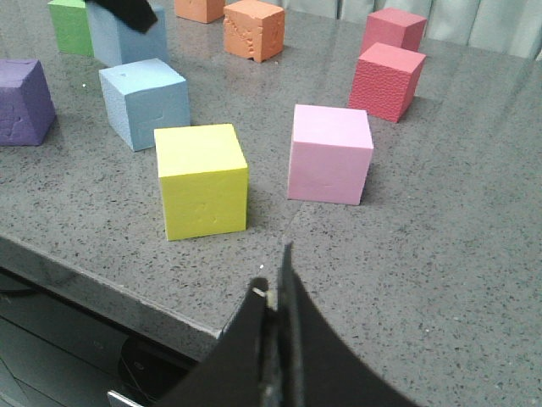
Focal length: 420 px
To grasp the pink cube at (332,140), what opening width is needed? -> 6.3 cm.
